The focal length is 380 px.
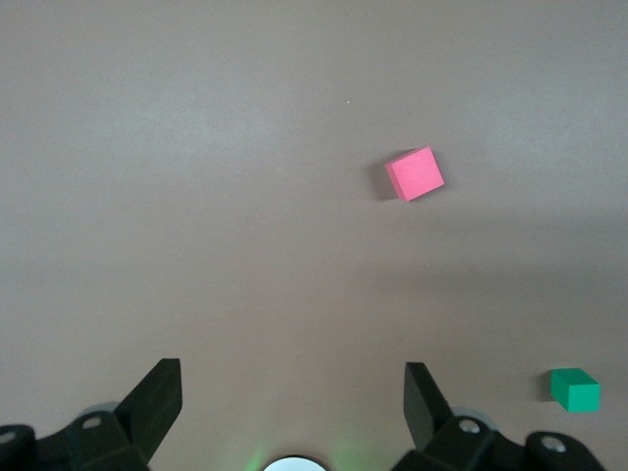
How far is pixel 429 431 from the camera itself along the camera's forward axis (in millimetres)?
118

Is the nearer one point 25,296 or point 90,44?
point 90,44

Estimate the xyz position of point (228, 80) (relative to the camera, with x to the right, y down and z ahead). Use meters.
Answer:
(-0.136, -0.243, 0.579)

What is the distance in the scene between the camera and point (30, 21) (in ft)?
1.869

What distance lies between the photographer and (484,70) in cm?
56.8

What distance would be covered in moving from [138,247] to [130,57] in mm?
298

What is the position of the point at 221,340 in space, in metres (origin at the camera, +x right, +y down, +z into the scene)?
(-0.167, 0.176, 0.660)

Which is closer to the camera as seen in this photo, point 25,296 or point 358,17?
point 358,17

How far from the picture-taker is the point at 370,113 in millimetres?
584

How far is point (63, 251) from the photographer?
0.636 m

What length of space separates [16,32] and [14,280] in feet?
1.296

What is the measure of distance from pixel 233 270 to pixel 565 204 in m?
0.550

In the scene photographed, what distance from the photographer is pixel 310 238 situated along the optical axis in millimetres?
623

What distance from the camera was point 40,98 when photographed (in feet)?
1.937

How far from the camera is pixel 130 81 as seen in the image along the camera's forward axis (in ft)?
1.911

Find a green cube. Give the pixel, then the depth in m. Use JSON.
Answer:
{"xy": [573, 390], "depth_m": 0.614}

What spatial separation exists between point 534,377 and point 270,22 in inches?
28.72

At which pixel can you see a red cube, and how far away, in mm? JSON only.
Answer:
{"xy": [415, 173], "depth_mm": 544}

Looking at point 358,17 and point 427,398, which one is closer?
point 427,398
